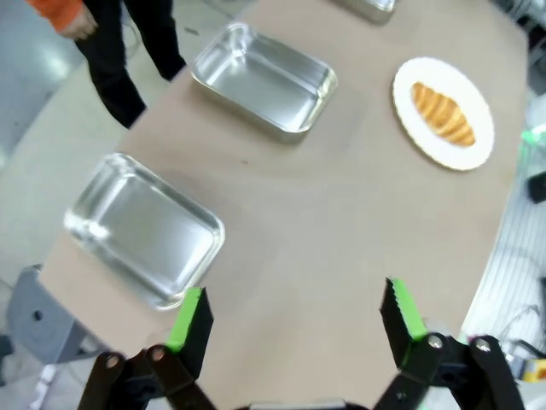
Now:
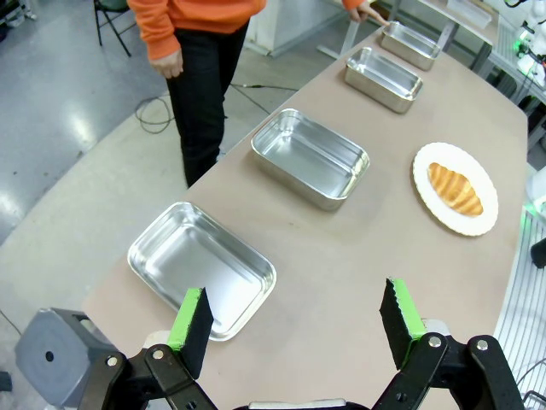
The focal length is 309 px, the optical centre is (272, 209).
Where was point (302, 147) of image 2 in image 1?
[260, 67]
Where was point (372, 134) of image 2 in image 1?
[344, 48]
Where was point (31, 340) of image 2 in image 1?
[19, 301]
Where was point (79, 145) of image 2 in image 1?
[49, 85]
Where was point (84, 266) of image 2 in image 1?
[64, 209]
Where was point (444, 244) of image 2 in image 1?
[429, 178]
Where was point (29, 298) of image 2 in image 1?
[17, 253]
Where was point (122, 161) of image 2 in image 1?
[90, 94]
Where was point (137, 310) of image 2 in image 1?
[89, 276]
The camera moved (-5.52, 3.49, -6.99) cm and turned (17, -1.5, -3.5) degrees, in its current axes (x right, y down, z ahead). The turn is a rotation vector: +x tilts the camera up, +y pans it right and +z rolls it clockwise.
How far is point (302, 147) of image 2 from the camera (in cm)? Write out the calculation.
In image 1: (260, 67)
Lens distortion: too large to triangulate
Estimated depth ≈ 56.9 cm
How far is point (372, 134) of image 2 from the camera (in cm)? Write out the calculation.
In image 1: (344, 48)
Lens distortion: too large to triangulate
Estimated depth ≈ 61.5 cm
